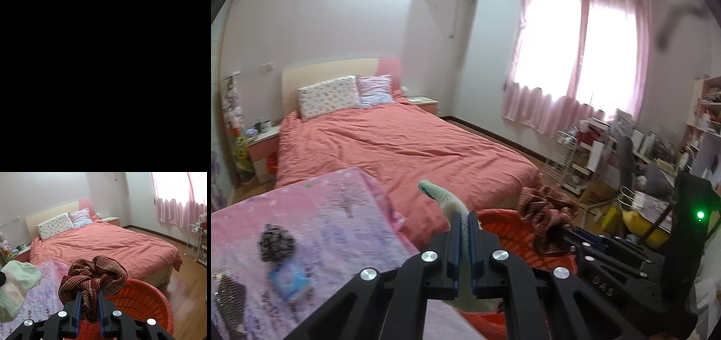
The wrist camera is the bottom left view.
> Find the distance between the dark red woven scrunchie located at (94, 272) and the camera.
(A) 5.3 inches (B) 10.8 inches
(A) 5.3 inches
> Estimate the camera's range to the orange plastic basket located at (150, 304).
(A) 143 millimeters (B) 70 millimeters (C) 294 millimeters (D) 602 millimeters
(C) 294 millimeters
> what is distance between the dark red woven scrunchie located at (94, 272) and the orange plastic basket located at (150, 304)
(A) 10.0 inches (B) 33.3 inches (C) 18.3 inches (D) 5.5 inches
(A) 10.0 inches
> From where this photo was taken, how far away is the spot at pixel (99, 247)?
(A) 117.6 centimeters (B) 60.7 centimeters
(A) 117.6 centimeters
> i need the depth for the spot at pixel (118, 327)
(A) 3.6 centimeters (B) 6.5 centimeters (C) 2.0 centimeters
(B) 6.5 centimeters
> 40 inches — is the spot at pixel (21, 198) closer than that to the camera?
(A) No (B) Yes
(A) No
